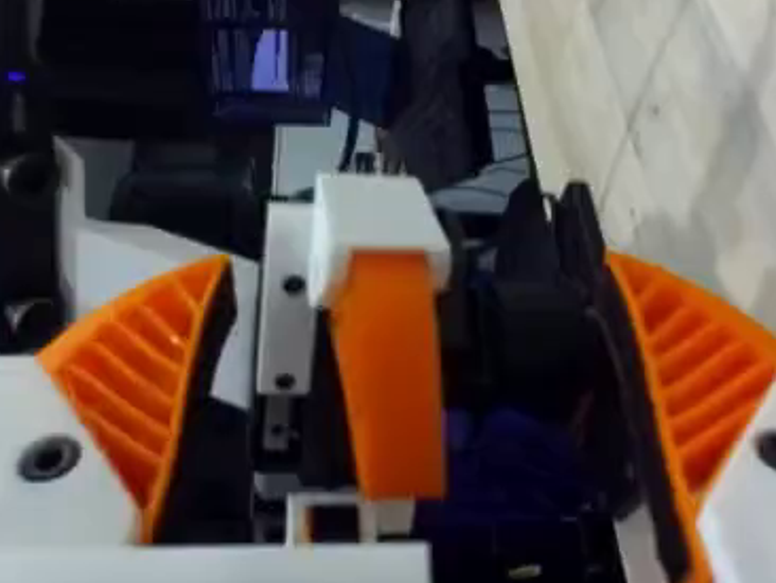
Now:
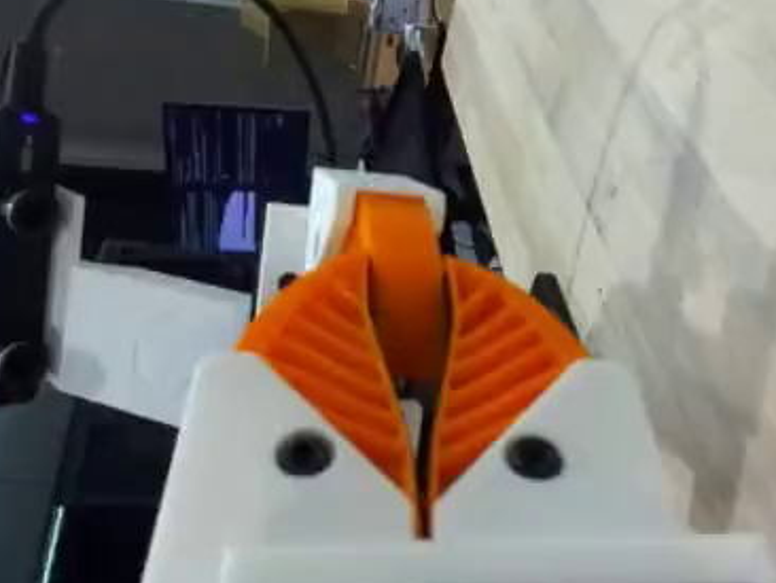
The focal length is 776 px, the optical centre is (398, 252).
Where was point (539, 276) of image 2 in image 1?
[571, 184]
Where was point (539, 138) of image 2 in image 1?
[582, 30]
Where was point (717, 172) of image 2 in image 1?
[771, 121]
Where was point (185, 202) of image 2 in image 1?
[215, 39]
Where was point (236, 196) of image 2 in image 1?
[267, 34]
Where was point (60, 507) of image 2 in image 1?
hidden
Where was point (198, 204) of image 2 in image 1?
[229, 42]
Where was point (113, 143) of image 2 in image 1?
out of view
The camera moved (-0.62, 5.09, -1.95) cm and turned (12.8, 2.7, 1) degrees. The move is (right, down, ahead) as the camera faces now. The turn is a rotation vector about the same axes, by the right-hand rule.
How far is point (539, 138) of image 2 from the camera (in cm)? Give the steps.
Match in image 1: (582, 30)
Lens distortion: small
Corrected for the turn = (582, 30) rotated by (-12.8, -2.7, -1) degrees = (535, 208)
Shift in y = 208 - 138 = 70 px
Pixels from centre = 208 - 252 = -44 px
Depth = (focal length · move down - pixels from centre · move ahead) / shift = (776 · 5.09 - (-44) · (-1.95)) / 70 = (3949.84 - 85.8) / 70 = 3864.04 / 70 = 55.2 cm
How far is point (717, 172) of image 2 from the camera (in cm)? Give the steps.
Match in image 1: (771, 121)
Lens distortion: small
Corrected for the turn = (771, 121) rotated by (-12.8, -2.7, -1) degrees = (722, 291)
Shift in y = 291 - 172 = 119 px
Pixels from centre = 291 - 252 = 39 px
Depth = (focal length · move down - pixels from centre · move ahead) / shift = (776 · 5.09 - 39 · (-1.95)) / 119 = (3949.84 - (-76.05)) / 119 = 4025.89 / 119 = 33.8 cm
